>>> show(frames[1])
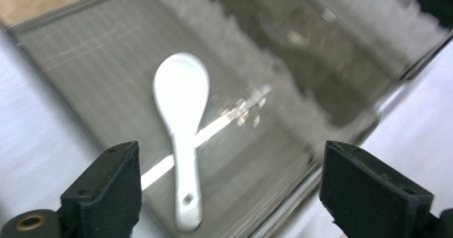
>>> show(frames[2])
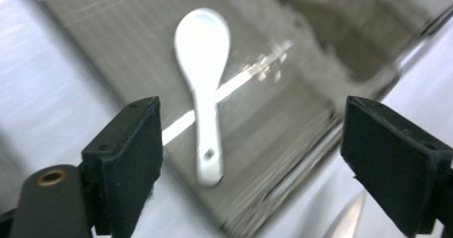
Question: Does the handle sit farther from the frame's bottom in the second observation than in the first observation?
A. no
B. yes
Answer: B

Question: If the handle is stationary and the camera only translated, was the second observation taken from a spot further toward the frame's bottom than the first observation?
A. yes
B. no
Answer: A

